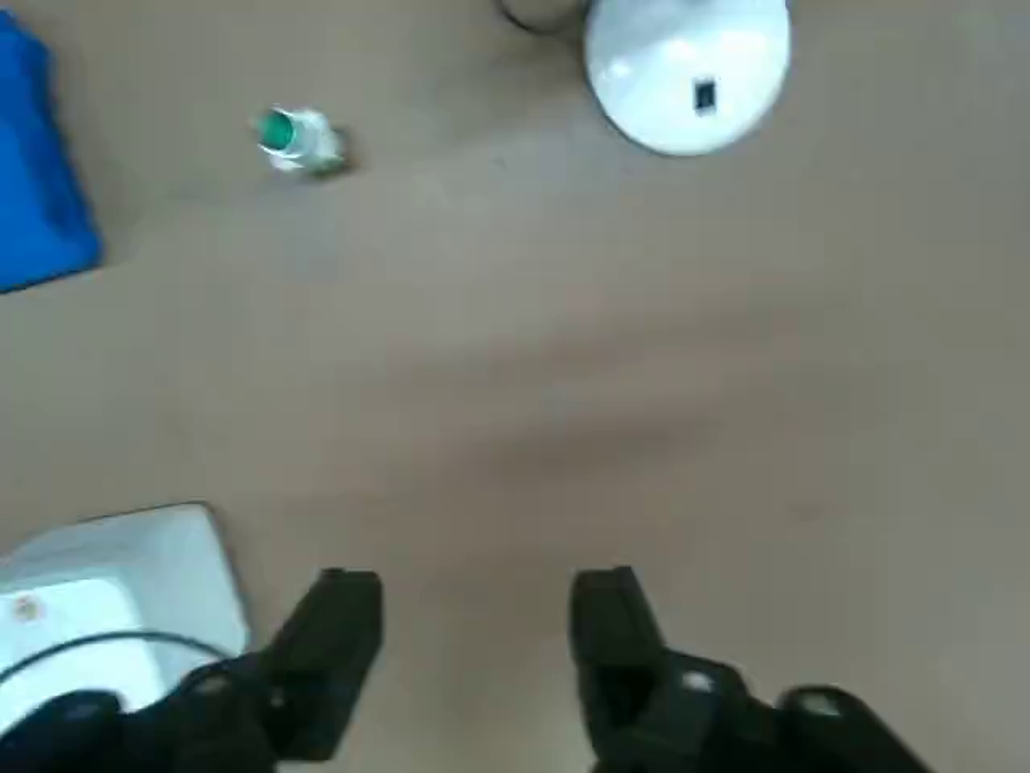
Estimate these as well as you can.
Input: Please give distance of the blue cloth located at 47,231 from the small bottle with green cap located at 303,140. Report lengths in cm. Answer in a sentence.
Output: That's roughly 21.1 centimetres.
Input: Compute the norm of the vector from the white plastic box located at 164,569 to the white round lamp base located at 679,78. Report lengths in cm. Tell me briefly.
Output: Around 50.3 centimetres.
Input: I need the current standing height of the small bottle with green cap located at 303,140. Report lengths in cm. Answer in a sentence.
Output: Its top is 8.3 centimetres up.
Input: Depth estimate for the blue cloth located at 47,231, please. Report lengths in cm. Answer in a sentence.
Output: I'd say 43.9 centimetres.
